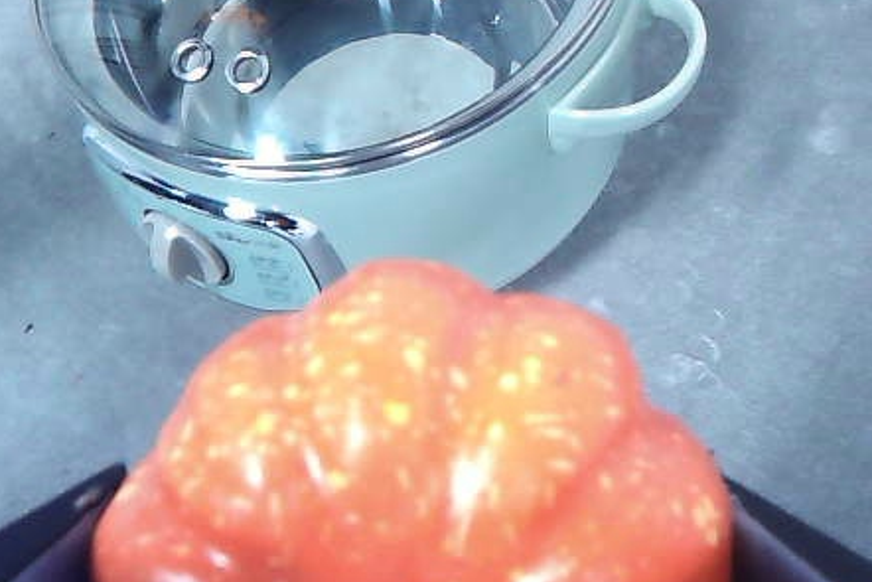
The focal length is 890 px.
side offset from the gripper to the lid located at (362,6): 27 mm to the left
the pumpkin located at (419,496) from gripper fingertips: 46 mm
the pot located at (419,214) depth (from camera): 329 mm
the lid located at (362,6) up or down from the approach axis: up
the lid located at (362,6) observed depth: 471 mm
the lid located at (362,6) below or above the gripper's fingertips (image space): above
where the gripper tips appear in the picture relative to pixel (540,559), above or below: above
